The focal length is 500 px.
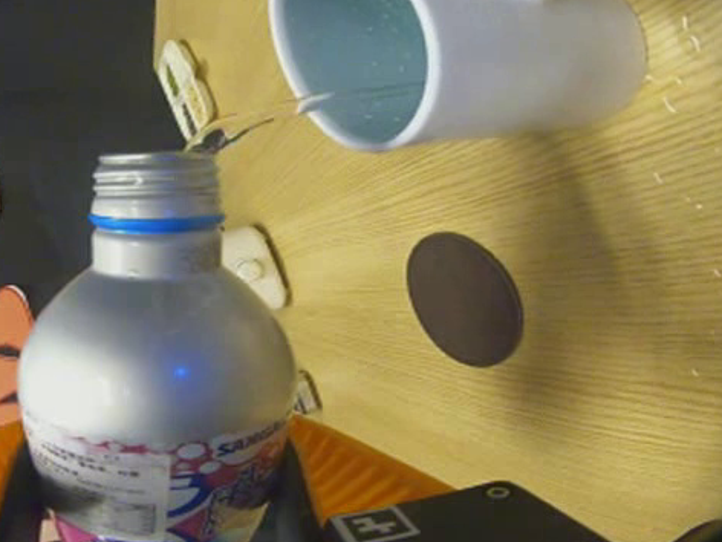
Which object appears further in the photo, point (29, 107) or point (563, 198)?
point (29, 107)

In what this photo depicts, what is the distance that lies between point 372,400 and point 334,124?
0.288 meters

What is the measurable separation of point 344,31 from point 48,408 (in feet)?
0.379

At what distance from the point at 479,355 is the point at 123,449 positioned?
7.11 inches

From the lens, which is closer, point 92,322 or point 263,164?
point 92,322

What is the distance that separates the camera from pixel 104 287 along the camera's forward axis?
3.35 inches

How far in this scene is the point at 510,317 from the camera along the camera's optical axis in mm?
202

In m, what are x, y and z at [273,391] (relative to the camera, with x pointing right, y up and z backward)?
(-0.016, -0.027, -0.096)

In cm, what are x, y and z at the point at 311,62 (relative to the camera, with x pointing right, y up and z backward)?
(-0.8, 5.7, -11.1)

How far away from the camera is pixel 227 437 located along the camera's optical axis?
0.087 metres

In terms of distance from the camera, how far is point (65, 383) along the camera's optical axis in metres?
0.077

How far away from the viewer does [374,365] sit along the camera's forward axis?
0.340 metres

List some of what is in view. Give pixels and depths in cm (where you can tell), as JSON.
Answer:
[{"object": "brown coaster", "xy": [465, 299], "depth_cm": 22.5}, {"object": "white cup", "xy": [465, 45]}, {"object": "bottle", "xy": [158, 391], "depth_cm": 7.8}]

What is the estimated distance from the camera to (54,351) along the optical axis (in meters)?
0.079

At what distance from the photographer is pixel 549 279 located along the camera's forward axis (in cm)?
17.6

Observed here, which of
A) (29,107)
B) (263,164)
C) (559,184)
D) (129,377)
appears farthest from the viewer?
(29,107)

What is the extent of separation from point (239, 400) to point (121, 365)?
0.91 inches

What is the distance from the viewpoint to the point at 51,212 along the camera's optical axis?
620mm
